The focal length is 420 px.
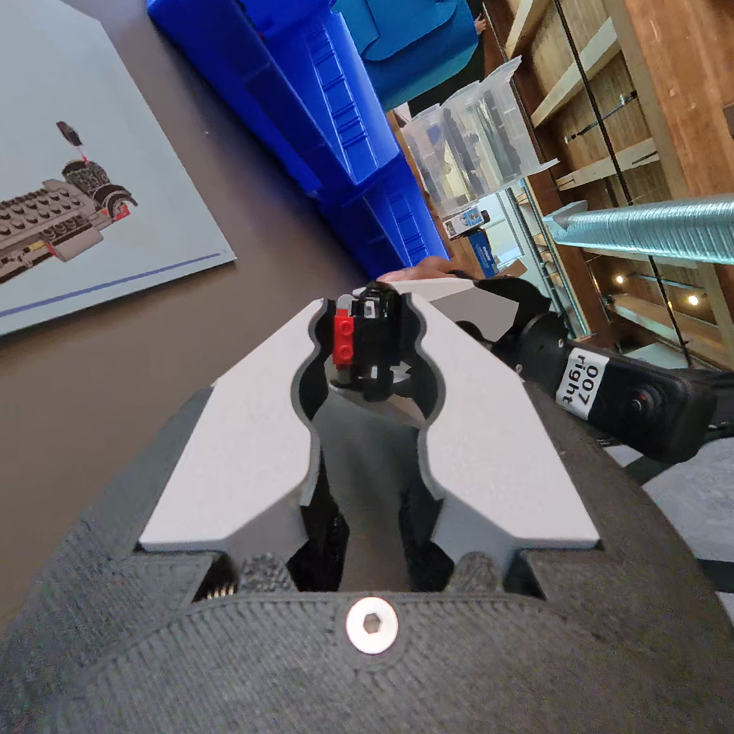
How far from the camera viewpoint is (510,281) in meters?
0.222

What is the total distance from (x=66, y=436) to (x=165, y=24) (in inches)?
10.85

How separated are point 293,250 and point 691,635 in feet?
1.028

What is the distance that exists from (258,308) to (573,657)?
0.700 ft

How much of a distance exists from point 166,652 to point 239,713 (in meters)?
0.011

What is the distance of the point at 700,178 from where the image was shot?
3171 millimetres

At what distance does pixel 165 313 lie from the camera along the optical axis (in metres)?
0.163

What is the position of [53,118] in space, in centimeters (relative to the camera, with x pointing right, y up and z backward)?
(-11.2, 8.9, -14.5)

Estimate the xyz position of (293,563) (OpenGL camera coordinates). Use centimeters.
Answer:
(-3.0, -7.8, -17.4)

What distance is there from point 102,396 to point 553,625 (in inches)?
5.00

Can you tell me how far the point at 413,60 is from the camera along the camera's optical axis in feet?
1.887

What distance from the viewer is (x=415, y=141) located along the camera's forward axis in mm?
1647

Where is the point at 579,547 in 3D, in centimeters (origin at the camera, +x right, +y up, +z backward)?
(3.2, -2.7, -6.4)

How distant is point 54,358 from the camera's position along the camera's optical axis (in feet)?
0.380

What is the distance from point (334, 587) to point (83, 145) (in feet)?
0.687

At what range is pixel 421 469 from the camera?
76 millimetres

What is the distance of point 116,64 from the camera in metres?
0.195

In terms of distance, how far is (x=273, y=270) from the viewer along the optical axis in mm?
273
